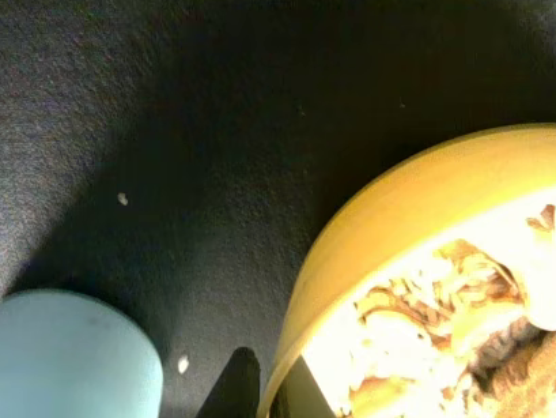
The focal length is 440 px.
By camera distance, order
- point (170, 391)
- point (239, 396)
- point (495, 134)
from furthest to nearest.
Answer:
point (170, 391) → point (495, 134) → point (239, 396)

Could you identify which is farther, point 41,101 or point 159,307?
point 159,307

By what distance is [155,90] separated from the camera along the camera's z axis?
9.6cm

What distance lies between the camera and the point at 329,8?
0.09 meters

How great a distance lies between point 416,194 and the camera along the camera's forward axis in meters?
0.08

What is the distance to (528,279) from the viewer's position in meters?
0.10

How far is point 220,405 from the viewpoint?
0.07 m

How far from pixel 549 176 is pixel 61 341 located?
0.11m

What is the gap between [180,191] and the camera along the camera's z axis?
109 mm

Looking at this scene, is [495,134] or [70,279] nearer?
[495,134]

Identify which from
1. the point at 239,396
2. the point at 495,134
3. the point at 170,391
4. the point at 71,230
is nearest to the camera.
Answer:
the point at 239,396

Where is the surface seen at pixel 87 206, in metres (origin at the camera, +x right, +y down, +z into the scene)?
(-0.049, -0.001, 0.113)

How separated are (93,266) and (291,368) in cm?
7.0

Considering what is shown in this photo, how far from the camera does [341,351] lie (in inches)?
4.28

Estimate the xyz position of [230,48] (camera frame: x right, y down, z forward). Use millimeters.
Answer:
(-10, -33, 90)

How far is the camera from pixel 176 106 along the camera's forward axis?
0.10 m

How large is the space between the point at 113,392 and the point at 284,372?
0.05 meters

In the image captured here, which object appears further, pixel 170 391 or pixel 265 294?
pixel 170 391

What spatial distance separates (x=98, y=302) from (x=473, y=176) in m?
0.11

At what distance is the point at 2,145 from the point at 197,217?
51mm

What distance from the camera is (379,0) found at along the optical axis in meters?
0.08

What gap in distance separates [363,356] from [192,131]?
6.8 cm

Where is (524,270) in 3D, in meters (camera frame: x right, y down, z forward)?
(0.053, 0.013, 0.097)
